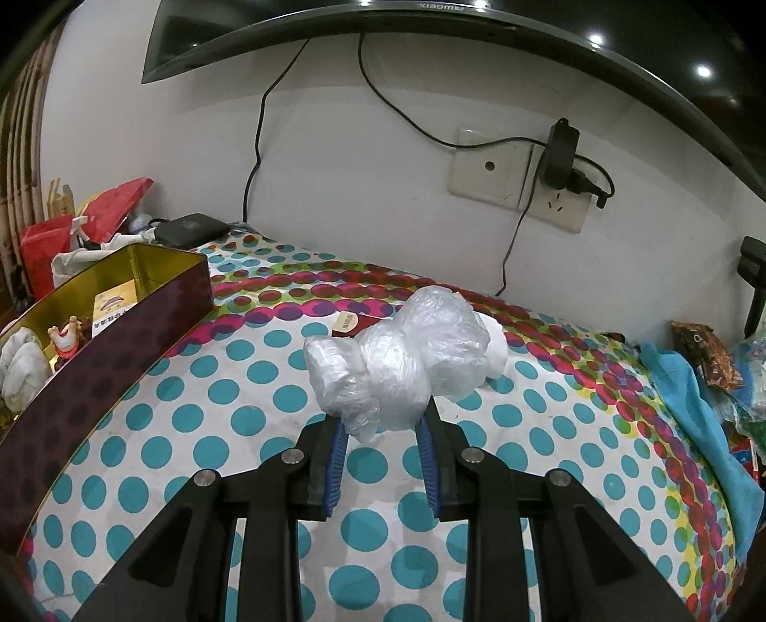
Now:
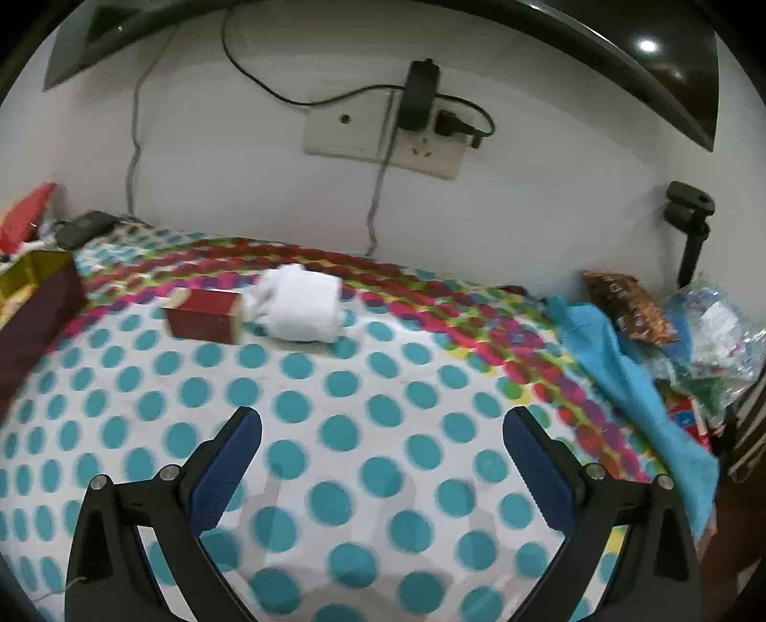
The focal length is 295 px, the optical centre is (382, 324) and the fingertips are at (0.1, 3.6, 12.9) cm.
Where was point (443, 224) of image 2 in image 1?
[565, 273]
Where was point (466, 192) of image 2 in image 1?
[587, 245]
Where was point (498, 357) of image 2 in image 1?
[611, 397]
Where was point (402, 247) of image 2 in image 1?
[529, 292]
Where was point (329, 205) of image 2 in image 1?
[467, 245]
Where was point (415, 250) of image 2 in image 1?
[540, 296]
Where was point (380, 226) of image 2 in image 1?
[510, 270]
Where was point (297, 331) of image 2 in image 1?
[474, 367]
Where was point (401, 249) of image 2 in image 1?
[526, 294]
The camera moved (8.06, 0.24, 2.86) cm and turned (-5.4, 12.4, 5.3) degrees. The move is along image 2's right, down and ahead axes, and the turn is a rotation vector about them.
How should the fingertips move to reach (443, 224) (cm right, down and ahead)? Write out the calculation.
Same point in image 1: (565, 273)
Lens distortion: too large to triangulate
Estimated depth ≈ 32.3 cm
Right of the camera ≈ 7.1 cm
Down from the camera ≈ -11.6 cm
Offset = (right, down, depth) - fingertips = (7.1, -11.6, 32.3) - (0.1, 3.6, 12.9) = (7.0, -15.2, 19.4) cm
Is that point where the fingertips would close? no
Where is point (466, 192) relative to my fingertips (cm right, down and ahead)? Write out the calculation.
Same point in image 1: (587, 245)
Lens distortion: too large to triangulate
Estimated depth ≈ 29.7 cm
Right of the camera ≈ 9.4 cm
Down from the camera ≈ -14.9 cm
Offset = (right, down, depth) - fingertips = (9.4, -14.9, 29.7) - (0.1, 3.6, 12.9) = (9.3, -18.5, 16.8) cm
Is that point where the fingertips would close? no
